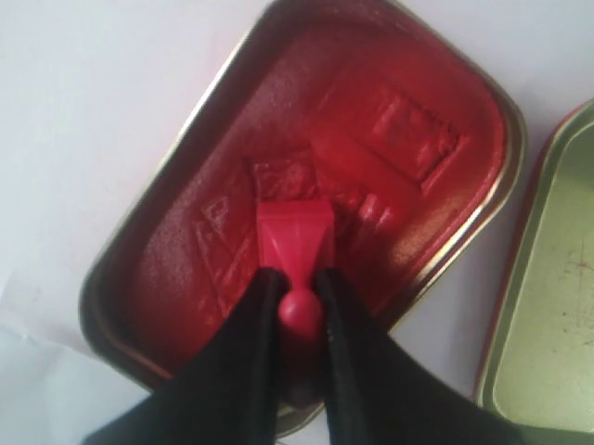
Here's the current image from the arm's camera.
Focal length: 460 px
How far does the point at (414, 376) lie from the point of view of this shot? (Unit: metres) Reply in plain English.
=> Roughly 0.070 meters from the viewpoint.
Does the red ink tin near (391, 74) lie farther from the camera than the point at (565, 398)? Reply YES or NO.
=> NO
For this image, is the red stamp near (293, 232) less than 0.07 meters away from the camera? Reply YES or NO.
=> NO
How far does the point at (440, 313) lie from the point of view of this shot? (Unit: metres) Reply in plain English.
=> Depth: 0.149 meters.
The point at (458, 241) closer than 0.3 meters to the lens? Reply YES or NO.
=> YES
